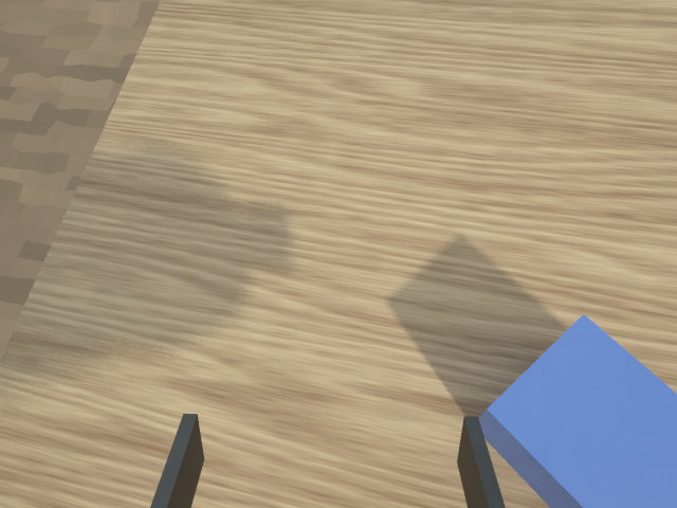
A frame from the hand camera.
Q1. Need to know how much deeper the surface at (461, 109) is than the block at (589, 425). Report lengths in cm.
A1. 14.6

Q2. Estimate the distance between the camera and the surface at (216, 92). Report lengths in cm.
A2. 38.6

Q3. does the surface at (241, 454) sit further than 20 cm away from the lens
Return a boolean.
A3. true

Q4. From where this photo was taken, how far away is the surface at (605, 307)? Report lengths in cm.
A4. 28.9

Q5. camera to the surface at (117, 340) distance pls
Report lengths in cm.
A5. 32.3

